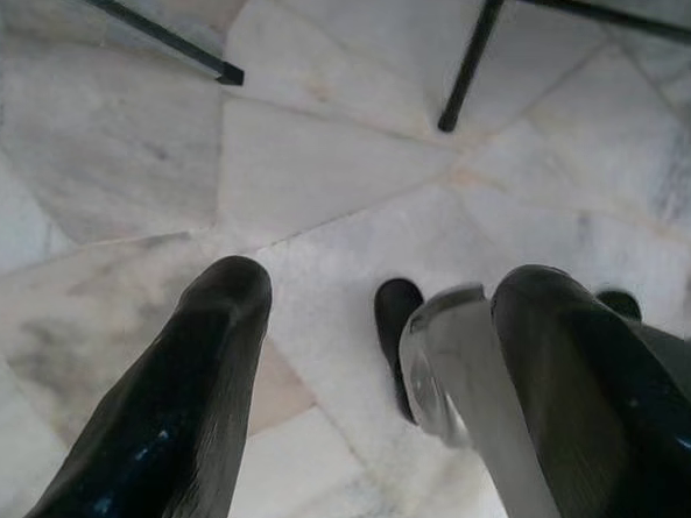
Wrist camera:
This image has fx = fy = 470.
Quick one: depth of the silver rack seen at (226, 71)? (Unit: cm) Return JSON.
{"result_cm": 60.9}
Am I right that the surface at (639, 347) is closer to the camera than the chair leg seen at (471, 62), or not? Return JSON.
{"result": true}
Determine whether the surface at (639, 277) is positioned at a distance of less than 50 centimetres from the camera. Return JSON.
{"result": false}
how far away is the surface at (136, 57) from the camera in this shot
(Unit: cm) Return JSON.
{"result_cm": 63.8}
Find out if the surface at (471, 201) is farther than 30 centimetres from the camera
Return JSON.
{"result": true}
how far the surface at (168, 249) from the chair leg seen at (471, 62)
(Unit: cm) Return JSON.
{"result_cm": 44.5}
